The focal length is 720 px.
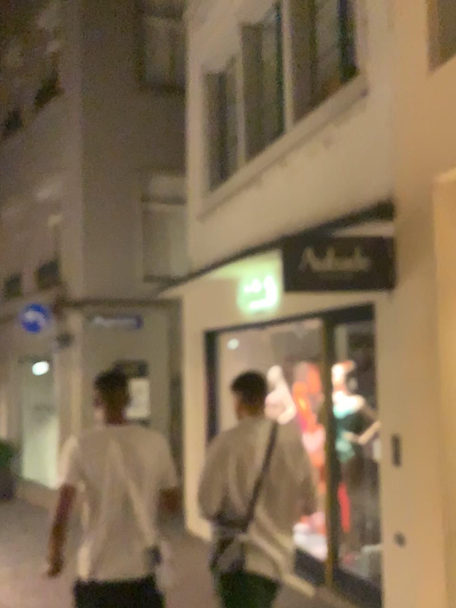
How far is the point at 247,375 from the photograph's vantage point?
134 inches

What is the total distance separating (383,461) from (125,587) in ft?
7.36

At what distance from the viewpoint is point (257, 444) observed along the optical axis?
3.26 metres

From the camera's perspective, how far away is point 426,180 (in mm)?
4340

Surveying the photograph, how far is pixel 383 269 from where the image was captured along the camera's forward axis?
15.2 ft

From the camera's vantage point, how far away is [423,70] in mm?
4329

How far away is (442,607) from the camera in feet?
13.5

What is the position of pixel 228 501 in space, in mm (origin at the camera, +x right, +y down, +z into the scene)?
(-1, 888, 3228)

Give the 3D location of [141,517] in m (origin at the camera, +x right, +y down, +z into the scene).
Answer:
(-0.38, 0.93, 3.14)

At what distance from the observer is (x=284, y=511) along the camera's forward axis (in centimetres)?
328

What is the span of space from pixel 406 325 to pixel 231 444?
176 centimetres

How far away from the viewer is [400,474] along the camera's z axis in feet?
15.2

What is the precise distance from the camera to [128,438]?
3165 mm

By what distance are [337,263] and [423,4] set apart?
5.27 feet

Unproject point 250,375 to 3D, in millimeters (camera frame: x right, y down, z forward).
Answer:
(109, 340, 3422)
